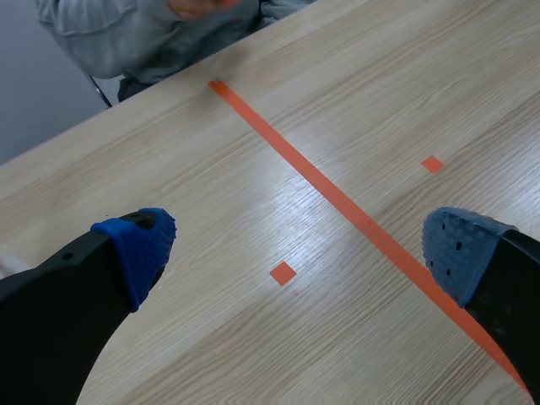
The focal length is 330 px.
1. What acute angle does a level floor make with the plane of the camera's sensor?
34°
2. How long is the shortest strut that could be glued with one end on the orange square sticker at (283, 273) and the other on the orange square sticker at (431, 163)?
197 millimeters
